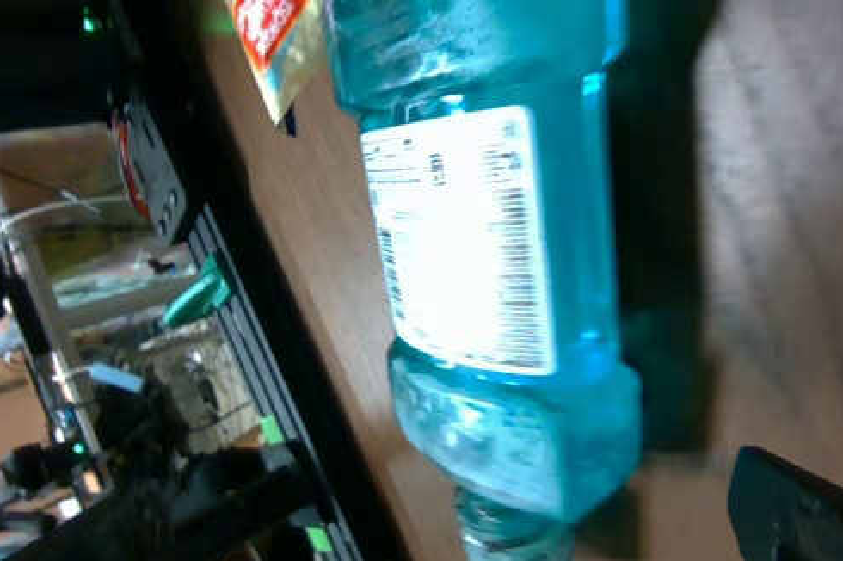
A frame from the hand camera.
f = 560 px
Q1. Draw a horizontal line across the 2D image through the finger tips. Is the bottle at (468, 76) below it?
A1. No.

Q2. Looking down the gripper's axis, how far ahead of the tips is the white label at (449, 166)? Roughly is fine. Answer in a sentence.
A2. The along-axis distance from the fingertips to the white label at (449, 166) works out to 5 cm.

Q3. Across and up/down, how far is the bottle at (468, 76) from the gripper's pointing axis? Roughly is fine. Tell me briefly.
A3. The gripper should go 1 cm right and 7 cm up.

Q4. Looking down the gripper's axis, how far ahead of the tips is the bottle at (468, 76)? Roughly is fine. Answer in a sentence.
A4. The along-axis distance from the fingertips to the bottle at (468, 76) works out to 4 cm.

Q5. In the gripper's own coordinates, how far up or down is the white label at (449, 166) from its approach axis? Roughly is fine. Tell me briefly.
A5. Shift 5 cm up.

